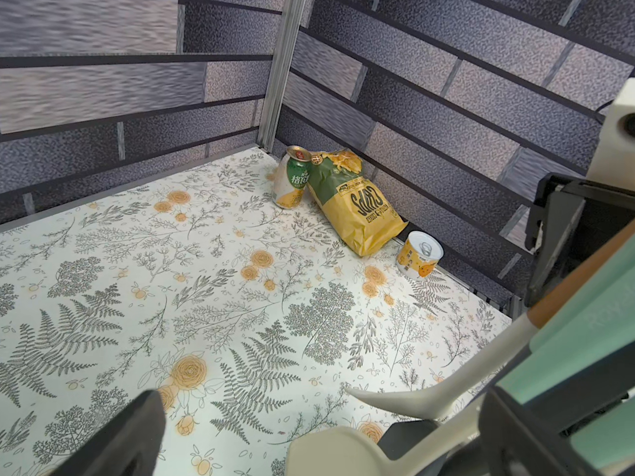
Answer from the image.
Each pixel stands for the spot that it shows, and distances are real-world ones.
Question: How far does point (459, 137) sit from point (38, 11)? Round it.
Answer: 28 in

Question: Please report the distance between the lens and point (38, 11). Round it.
Answer: 16 in

Question: Depth reading at point (221, 315)? Round it.
Answer: 19 in

Question: Depth to point (144, 386), please. Round it.
Answer: 15 in

Question: How far from the camera would you say point (229, 132) is? Round it.
Answer: 32 in

Question: What's the depth of point (459, 137) in this frame? Round it.
Answer: 27 in

